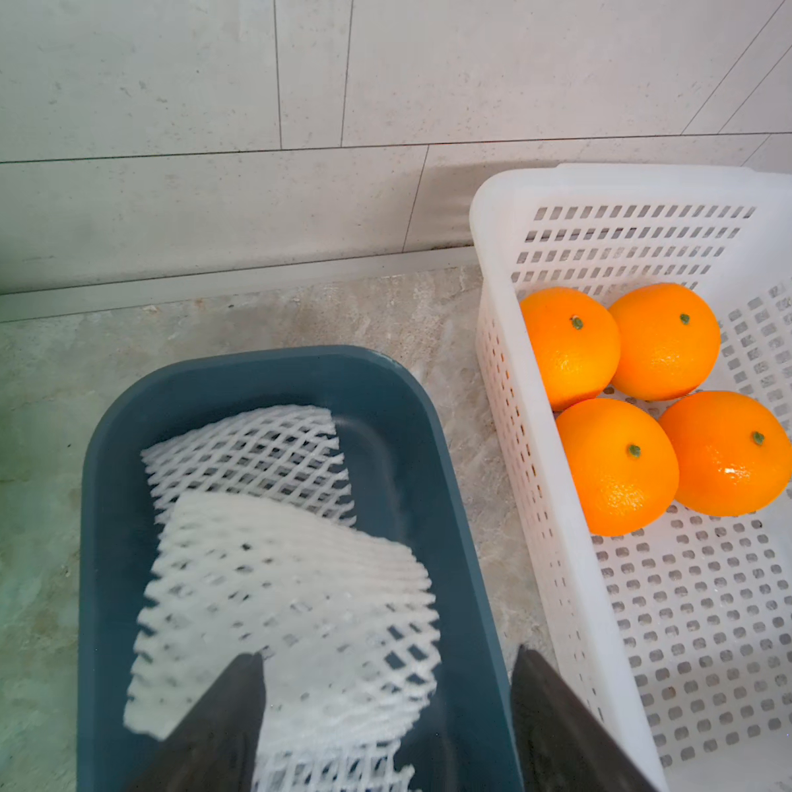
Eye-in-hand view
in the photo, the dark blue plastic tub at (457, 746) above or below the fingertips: Below.
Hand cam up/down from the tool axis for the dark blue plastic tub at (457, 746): Down.
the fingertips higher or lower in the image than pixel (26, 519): Lower.
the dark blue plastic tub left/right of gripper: Right.
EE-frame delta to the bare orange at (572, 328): 11 cm right, 1 cm up, 19 cm forward.
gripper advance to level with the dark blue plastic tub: 7 cm.
